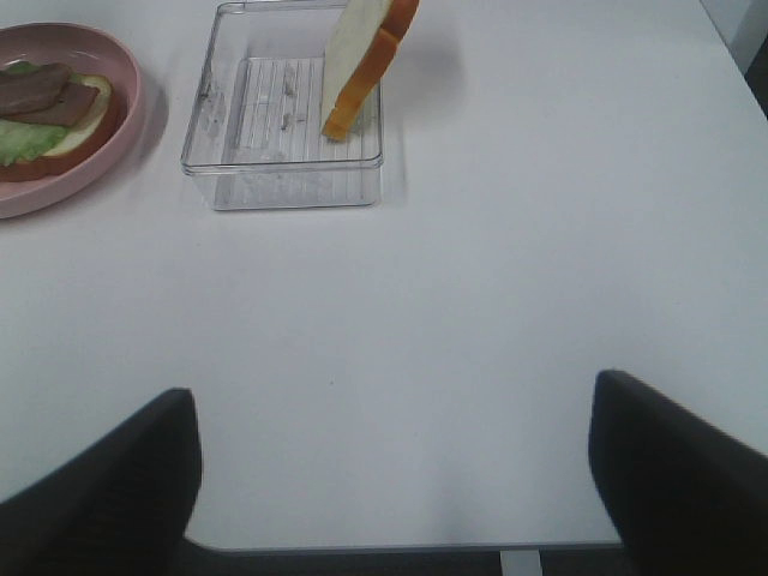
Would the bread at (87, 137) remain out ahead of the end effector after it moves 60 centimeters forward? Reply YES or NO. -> NO
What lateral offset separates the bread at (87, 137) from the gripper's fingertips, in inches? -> 8.3 inches left
